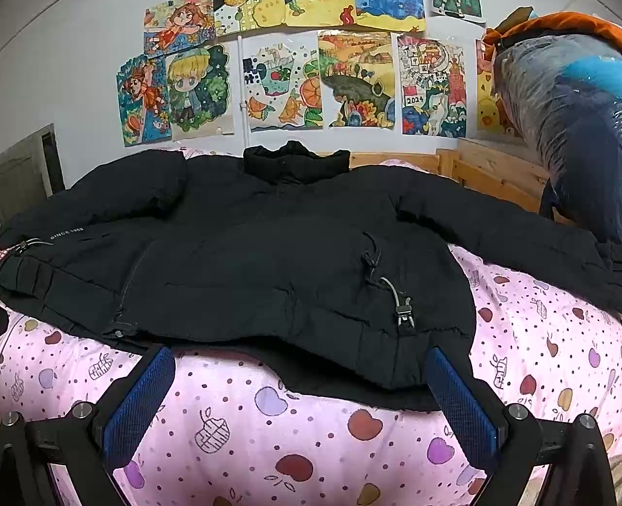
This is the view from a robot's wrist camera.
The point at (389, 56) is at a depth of 83.5cm.
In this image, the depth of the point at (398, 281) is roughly 24.3cm.
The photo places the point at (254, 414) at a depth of 16.3cm.
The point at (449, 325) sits 19.5cm from the camera.
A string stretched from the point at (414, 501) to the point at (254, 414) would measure 11.8cm.
